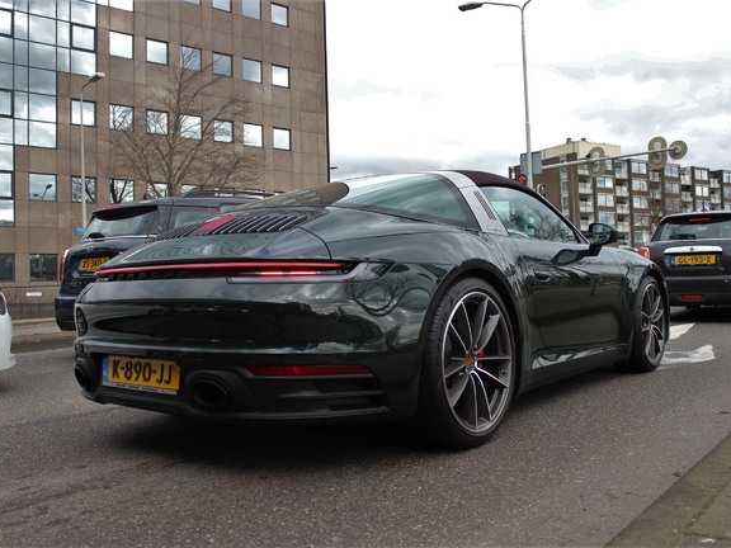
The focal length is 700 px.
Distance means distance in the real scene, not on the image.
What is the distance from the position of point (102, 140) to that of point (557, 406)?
106 feet

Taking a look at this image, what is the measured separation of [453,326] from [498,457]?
0.61 m

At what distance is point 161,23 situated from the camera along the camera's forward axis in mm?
34654

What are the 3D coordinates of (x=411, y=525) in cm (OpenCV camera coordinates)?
(15, 84, 235)

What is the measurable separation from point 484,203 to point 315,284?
1.50 meters

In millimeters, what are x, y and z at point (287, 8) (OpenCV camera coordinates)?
(-4304, -14655, 38779)

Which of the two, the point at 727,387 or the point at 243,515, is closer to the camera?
the point at 243,515

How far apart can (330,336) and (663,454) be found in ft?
5.33

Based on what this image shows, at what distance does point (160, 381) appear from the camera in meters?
2.88

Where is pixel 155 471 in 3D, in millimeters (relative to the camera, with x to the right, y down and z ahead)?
(-892, 838, 2978)

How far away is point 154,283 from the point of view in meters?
2.91

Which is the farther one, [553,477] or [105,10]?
[105,10]

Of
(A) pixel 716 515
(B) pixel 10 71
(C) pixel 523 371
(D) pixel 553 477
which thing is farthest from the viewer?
(B) pixel 10 71

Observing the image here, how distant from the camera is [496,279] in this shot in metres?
3.48

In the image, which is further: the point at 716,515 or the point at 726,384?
the point at 726,384

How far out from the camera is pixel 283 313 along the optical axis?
264cm

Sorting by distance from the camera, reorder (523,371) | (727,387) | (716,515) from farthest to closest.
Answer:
(727,387) > (523,371) > (716,515)

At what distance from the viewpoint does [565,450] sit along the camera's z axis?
3212mm

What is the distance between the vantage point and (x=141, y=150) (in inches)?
1082

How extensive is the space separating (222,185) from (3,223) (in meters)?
10.8

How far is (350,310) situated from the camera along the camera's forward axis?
2.71 metres

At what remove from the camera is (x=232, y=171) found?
28.6 metres

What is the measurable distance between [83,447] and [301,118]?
36.8 metres
